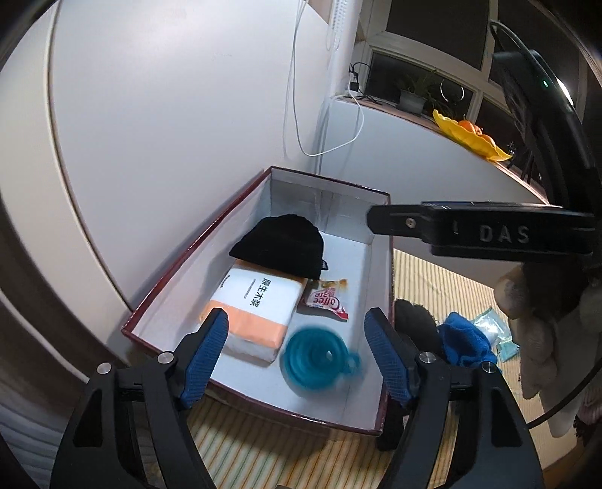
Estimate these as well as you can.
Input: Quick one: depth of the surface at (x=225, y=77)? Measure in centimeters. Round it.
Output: 16
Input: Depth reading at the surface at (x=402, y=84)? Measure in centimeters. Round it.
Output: 90
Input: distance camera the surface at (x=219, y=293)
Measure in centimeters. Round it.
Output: 22
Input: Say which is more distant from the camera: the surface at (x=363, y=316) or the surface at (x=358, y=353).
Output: surface at (x=363, y=316)
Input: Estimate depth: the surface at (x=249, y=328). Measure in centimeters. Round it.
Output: 20
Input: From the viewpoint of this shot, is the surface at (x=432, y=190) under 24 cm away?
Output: Nope
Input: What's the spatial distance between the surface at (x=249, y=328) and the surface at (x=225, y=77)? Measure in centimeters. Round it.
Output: 23
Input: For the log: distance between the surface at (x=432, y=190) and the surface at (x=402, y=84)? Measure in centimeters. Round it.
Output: 79
